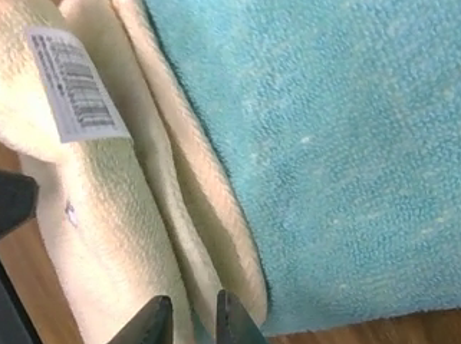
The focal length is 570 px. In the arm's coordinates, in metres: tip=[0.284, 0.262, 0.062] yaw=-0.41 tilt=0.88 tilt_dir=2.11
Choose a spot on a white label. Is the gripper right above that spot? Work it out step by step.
White label: pixel (85, 113)
Spot straight below the gripper: (270, 267)
Offset right in the image ≈ -0.045 m
Offset up in the image ≈ 0.045 m
Image right, in the arm's axes = (cos(yaw), sin(yaw)) = (cos(-0.41), sin(-0.41)) = (0.917, -0.399)
Image up, in the arm's axes = (-sin(yaw), cos(yaw)) = (0.399, 0.917)
Move = offset right · image right + offset up · image up = -0.045 · (0.917, -0.399) + 0.045 · (0.399, 0.917) = (-0.023, 0.059) m
Target = tip + move = (0.284, 0.262) + (-0.023, 0.059) = (0.261, 0.321) m
Length of the move = √((-0.023)² + 0.059²) = 0.063 m
Lined up (within 0.02 m)? 0.063 ≥ 0.02, so no
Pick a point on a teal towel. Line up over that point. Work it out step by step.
Teal towel: pixel (422, 72)
Spot straight below the gripper: (270, 267)
Offset right in the image ≈ 0.039 m
Offset up in the image ≈ 0.060 m
Image right, in the arm's axes = (cos(yaw), sin(yaw)) = (cos(-0.41), sin(-0.41)) = (0.917, -0.399)
Image up, in the arm's axes = (-sin(yaw), cos(yaw)) = (0.399, 0.917)
Move = offset right · image right + offset up · image up = 0.039 · (0.917, -0.399) + 0.060 · (0.399, 0.917) = (0.060, 0.039) m
Target = tip + move = (0.284, 0.262) + (0.060, 0.039) = (0.344, 0.301) m
Length of the move = √(0.060² + 0.039²) = 0.072 m
Lined up already (within 0.02 m)? 0.072 ≥ 0.02, so no
